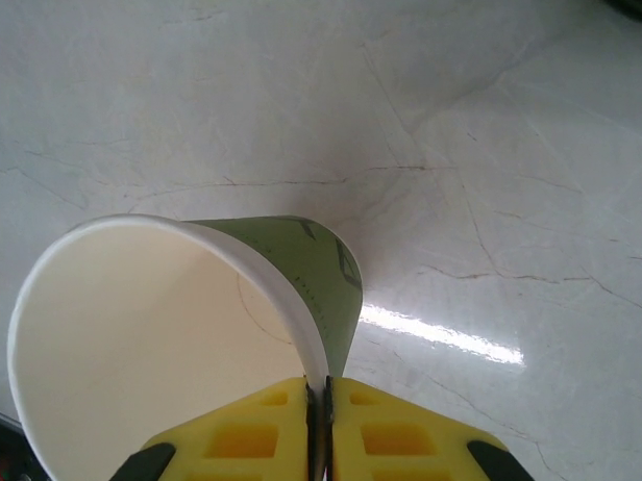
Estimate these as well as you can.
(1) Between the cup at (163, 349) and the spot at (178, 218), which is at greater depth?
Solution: The spot at (178, 218) is more distant.
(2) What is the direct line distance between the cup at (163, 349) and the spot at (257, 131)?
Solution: Looks like 11.2 centimetres.
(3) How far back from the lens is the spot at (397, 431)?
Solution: Estimated at 7.0 centimetres.
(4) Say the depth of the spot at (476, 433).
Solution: The depth is 6.5 centimetres.
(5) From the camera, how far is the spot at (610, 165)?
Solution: It's about 15.6 centimetres away.
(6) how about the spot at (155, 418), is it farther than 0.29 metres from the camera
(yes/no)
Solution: No.
